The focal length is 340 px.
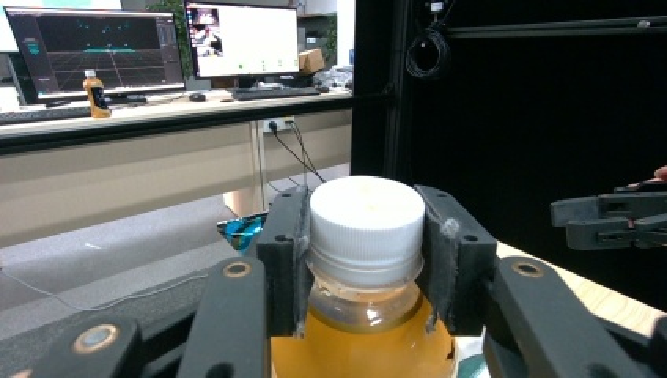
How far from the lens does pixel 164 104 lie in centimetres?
153.0

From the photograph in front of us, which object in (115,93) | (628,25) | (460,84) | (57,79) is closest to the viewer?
(628,25)

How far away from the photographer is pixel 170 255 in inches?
67.92

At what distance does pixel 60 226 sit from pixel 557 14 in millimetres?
1843

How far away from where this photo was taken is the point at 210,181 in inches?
61.67

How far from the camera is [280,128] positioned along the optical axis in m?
1.66

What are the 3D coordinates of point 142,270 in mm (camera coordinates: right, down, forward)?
(-908, 384, 1616)

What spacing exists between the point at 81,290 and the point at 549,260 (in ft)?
6.22

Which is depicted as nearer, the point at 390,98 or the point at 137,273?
the point at 390,98

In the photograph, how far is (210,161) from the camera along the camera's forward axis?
1.53 meters

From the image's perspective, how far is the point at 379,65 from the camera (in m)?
1.40

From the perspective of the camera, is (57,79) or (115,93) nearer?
(57,79)

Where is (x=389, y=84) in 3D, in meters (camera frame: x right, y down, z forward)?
(0.235, -0.441, 1.435)

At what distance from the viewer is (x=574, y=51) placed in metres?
1.01

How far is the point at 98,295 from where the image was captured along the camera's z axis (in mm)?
1449

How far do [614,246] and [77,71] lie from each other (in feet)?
6.07

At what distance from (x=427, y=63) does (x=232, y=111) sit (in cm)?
76.4

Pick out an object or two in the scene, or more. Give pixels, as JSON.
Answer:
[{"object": "white cap", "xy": [365, 214]}]
